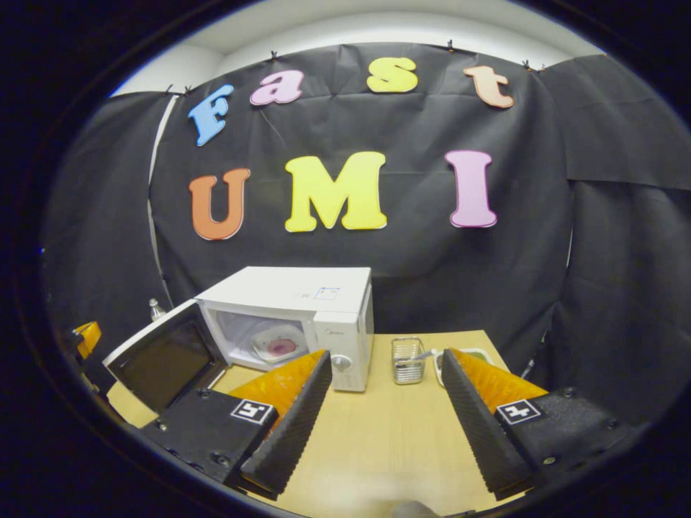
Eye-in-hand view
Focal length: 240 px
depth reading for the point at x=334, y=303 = 463 mm.
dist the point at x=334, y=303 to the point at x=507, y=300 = 698 mm.
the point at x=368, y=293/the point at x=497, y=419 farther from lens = The point at x=368, y=293.
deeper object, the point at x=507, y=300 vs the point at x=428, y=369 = The point at x=507, y=300.
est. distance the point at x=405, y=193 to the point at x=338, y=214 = 244 mm.
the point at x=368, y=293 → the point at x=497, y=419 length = 555 mm.
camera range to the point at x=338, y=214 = 784 mm.
